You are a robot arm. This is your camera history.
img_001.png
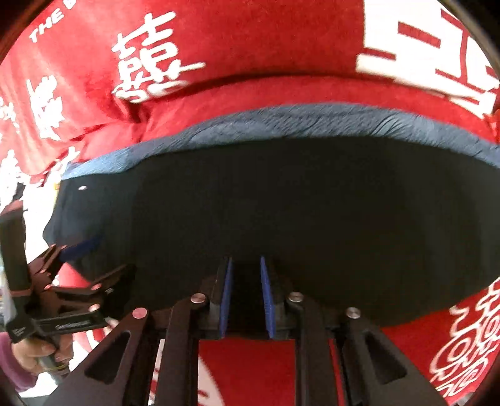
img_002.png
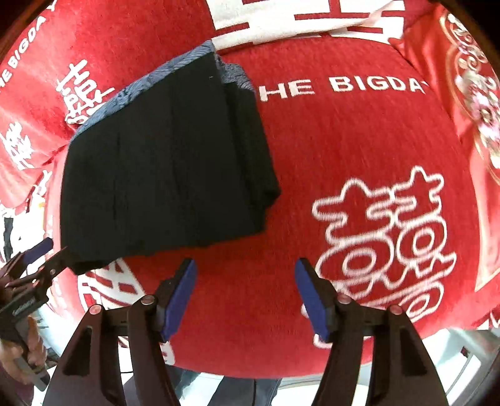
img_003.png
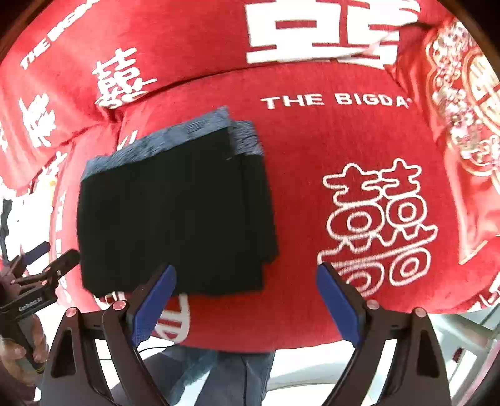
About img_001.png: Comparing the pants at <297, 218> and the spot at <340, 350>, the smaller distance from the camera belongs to the spot at <340, 350>.
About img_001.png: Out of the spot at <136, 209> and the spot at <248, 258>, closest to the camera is the spot at <248, 258>.
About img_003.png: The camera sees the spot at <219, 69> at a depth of 0.296 m.
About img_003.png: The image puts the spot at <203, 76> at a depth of 0.309 m.
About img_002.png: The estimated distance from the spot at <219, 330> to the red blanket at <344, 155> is 0.212 m.
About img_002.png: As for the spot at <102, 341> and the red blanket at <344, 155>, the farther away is the red blanket at <344, 155>.
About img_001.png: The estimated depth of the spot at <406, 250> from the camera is 0.119 m.
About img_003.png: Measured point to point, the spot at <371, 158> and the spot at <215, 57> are 0.318 m apart.
